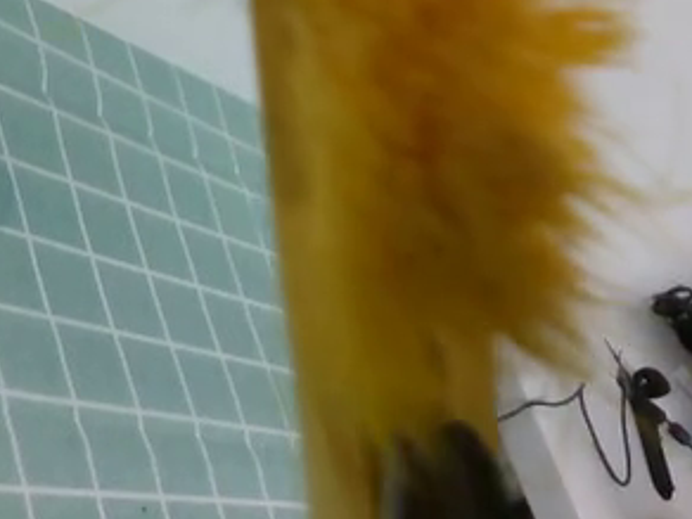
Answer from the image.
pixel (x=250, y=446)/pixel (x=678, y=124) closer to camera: pixel (x=250, y=446)
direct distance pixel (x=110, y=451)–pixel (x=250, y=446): 5 in
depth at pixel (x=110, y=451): 24 in
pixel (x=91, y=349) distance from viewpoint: 25 in
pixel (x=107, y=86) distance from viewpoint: 31 in
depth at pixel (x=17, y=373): 23 in
